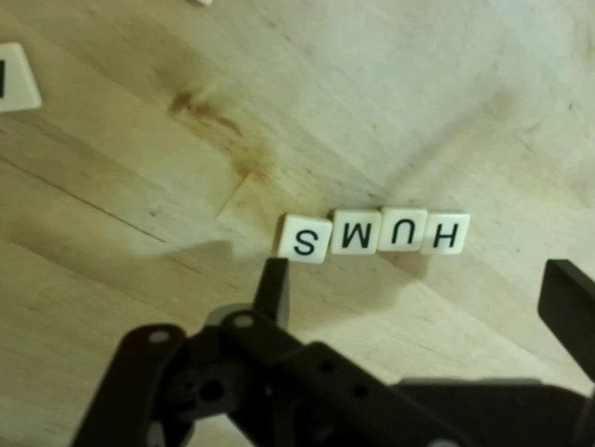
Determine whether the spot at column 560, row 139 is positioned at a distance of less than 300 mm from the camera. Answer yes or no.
Yes
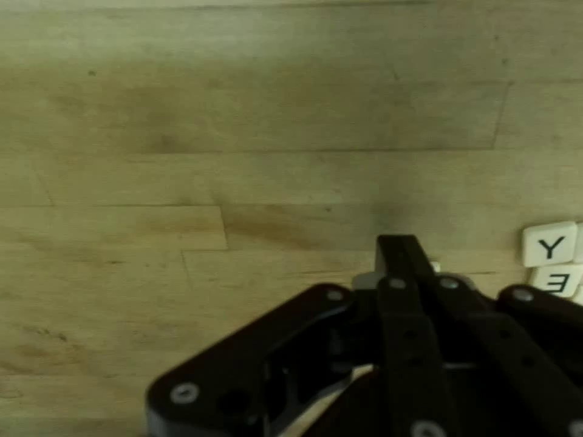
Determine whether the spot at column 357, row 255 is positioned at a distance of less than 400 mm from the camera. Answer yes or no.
Yes
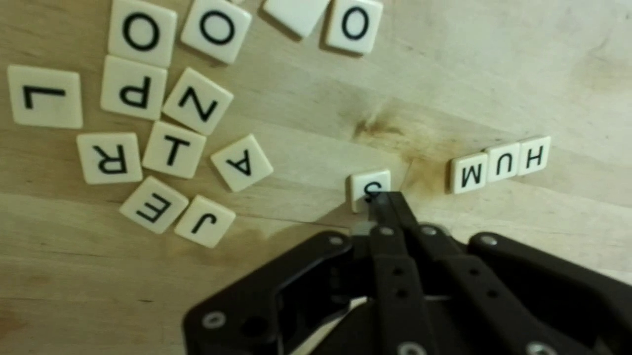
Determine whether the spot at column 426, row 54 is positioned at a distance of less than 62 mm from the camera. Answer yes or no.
No
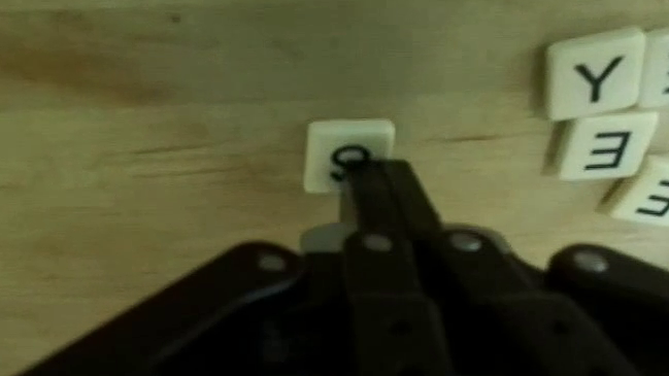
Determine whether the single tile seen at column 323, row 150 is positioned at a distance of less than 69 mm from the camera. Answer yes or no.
No
